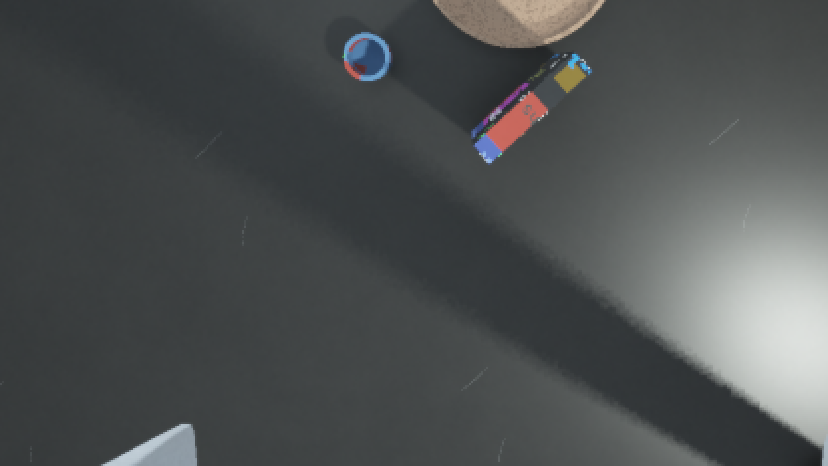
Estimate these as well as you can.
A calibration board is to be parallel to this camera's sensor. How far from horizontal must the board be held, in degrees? 13 degrees
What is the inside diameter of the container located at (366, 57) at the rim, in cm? 2.4 cm
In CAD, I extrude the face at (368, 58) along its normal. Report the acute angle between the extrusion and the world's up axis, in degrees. 1 degree
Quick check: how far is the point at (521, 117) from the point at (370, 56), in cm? 14.1 cm
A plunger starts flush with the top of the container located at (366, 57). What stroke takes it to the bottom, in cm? 1.9 cm
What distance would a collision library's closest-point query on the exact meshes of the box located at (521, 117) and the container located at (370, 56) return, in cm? 6.7 cm
